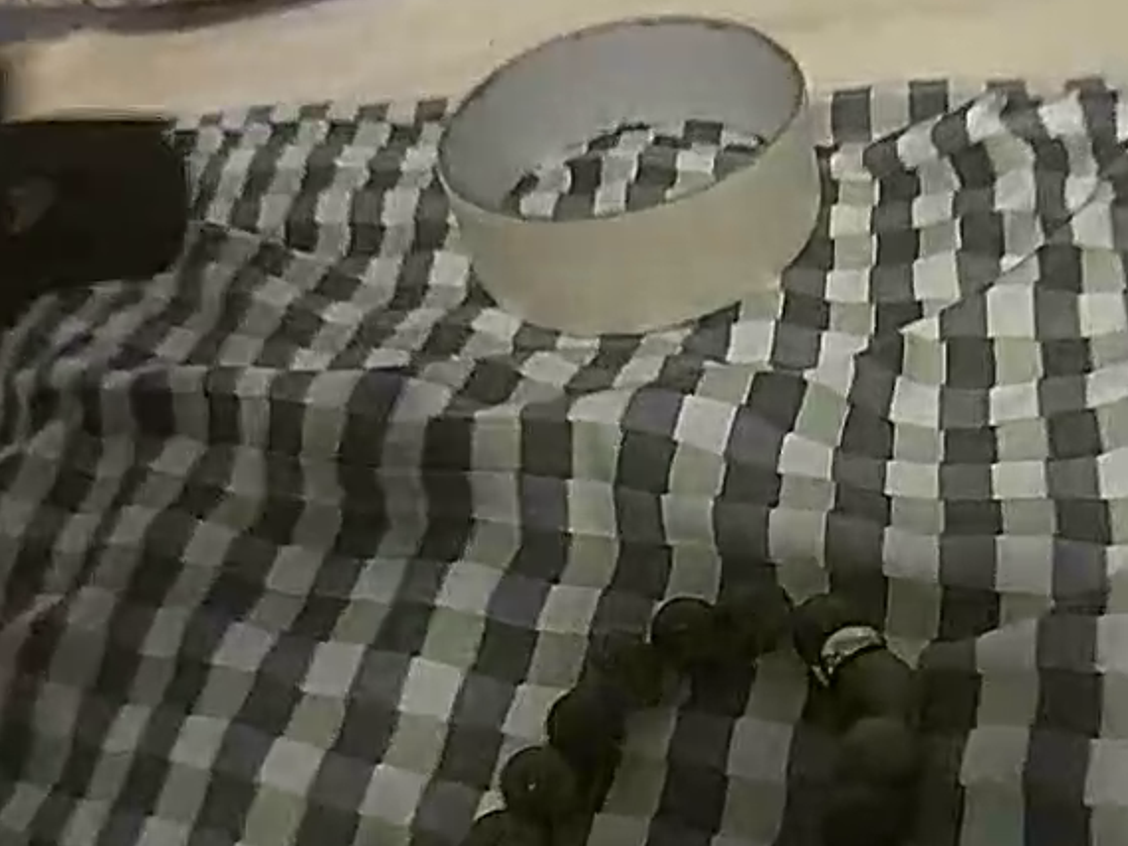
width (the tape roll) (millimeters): 77
